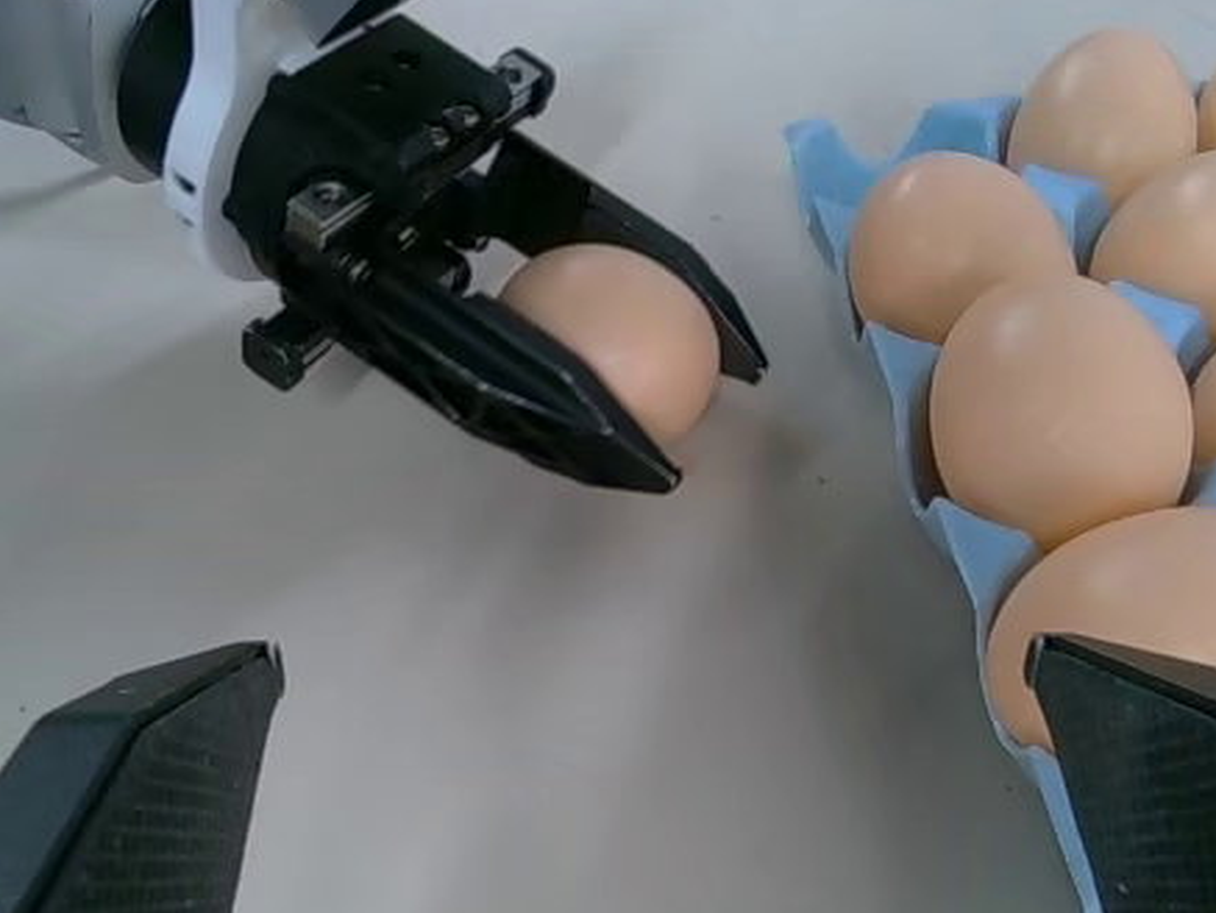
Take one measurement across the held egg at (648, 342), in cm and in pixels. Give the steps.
True size ≈ 4.4 cm
Endpoints: (547, 252), (711, 398)
Size in pixels = sqrt((711 - 547)^2 + (398 - 252)^2) = 220 px
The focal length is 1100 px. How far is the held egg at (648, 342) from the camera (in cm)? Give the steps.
Depth = focal length * true size / size in pixels = 1100 * 4.4 / 220 = 22.0 cm
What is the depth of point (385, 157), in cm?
19.8
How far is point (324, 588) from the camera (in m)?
0.218
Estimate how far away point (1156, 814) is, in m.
0.082
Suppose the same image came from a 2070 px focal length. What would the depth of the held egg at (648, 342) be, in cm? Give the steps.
Depth = focal length * true size / size in pixels = 2070 * 4.4 / 220 = 41.4 cm
